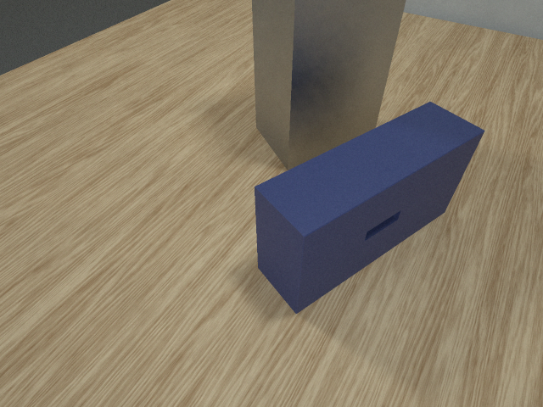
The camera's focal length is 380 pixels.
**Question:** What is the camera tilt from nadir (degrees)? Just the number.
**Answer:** 44

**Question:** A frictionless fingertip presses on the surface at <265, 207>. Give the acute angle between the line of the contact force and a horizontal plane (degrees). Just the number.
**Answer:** 0

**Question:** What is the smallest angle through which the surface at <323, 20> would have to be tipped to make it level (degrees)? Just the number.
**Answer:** 90

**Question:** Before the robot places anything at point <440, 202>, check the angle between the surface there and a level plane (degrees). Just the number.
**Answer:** 90

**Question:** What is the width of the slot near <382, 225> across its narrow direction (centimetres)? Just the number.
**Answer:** 1.0

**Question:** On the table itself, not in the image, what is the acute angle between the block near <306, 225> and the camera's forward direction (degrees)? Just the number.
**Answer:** 54

